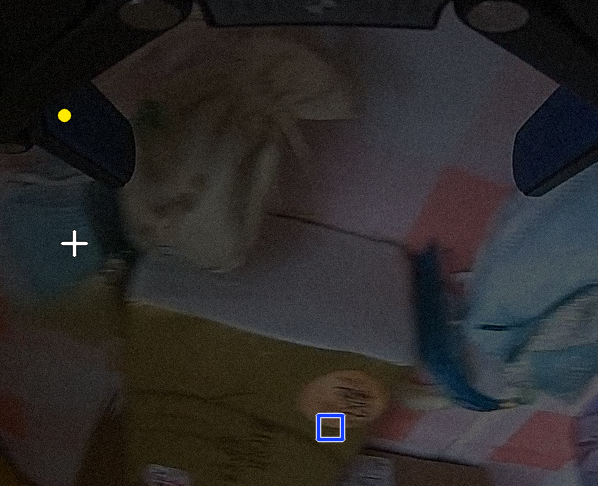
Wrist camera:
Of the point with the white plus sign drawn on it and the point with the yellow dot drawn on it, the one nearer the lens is the point with the yellow dot drawn on it.
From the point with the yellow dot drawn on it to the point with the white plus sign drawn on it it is 10 cm.
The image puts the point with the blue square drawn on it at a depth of 21 cm.
